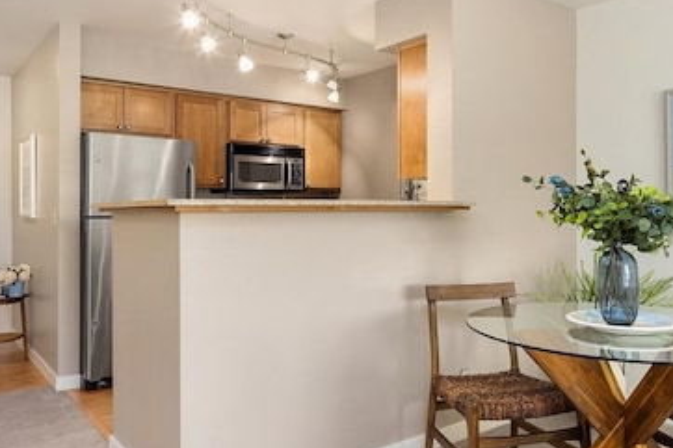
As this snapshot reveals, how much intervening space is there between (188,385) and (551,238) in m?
2.32

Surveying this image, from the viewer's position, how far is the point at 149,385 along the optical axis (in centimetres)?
230

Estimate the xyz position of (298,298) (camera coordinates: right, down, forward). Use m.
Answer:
(-0.16, 0.30, 2.33)

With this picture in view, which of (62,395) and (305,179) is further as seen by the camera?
(305,179)

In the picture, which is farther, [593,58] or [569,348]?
[593,58]

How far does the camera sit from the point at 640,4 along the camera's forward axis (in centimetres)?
326

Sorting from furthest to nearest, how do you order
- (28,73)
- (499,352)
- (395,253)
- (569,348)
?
(28,73)
(499,352)
(395,253)
(569,348)

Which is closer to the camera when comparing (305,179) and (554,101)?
(554,101)

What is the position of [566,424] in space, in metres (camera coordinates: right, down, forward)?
(1.25, 1.09, 3.13)

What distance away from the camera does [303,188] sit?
5.12 metres

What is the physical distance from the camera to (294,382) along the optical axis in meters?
2.32

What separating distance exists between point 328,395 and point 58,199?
2.40 meters

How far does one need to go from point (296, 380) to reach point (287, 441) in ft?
0.80

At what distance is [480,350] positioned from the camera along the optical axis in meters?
3.05

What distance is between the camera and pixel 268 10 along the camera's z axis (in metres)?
3.52

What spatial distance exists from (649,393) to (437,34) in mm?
1970

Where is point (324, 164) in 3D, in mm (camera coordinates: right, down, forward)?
(-117, -558, 5409)

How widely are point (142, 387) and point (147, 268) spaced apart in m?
0.51

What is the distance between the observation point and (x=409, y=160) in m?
3.34

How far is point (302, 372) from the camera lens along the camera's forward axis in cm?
234

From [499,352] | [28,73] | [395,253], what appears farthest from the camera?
[28,73]

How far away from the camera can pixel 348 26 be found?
3829mm

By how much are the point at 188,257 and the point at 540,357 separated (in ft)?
4.28
